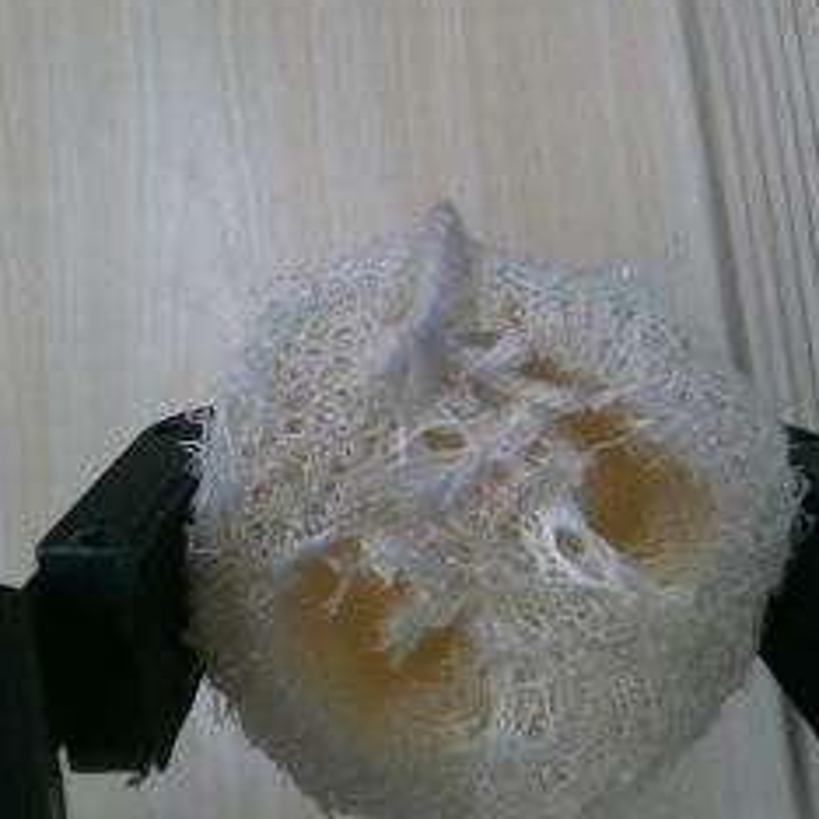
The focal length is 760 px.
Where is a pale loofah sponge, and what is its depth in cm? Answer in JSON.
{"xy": [495, 505], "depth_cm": 6.2}
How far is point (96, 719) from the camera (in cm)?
6.7
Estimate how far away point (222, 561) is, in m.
0.065
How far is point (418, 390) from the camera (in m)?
0.060
